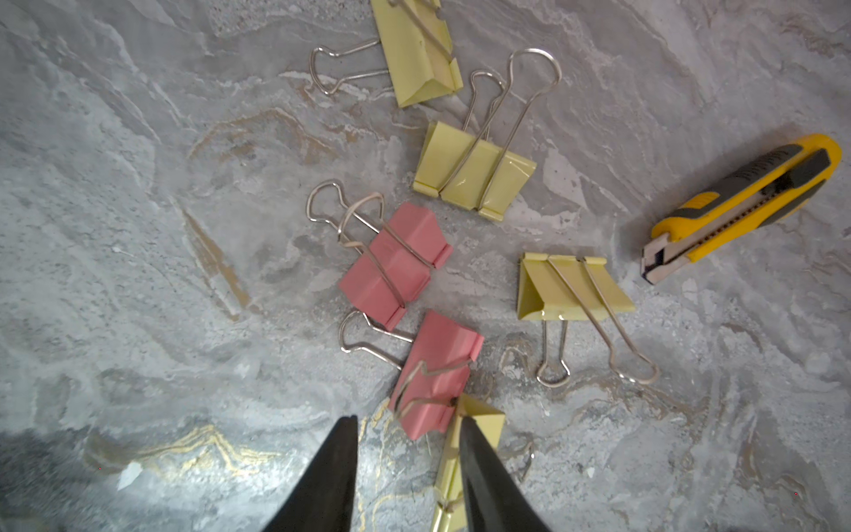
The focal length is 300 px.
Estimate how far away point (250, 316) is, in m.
0.141
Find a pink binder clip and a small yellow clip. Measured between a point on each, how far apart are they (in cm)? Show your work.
Pink binder clip: at (447, 346), depth ≈ 14.0 cm
Small yellow clip: at (450, 514), depth ≈ 13.0 cm
Offset across the image ≈ 6.6 cm
Depth offset = 14.0 - 13.0 = 1.0 cm
Total distance = √(offset across the image² + depth offset²) = √(6.6² + 1.0²) = 6.7 cm
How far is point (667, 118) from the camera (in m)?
0.184
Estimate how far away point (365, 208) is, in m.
0.150
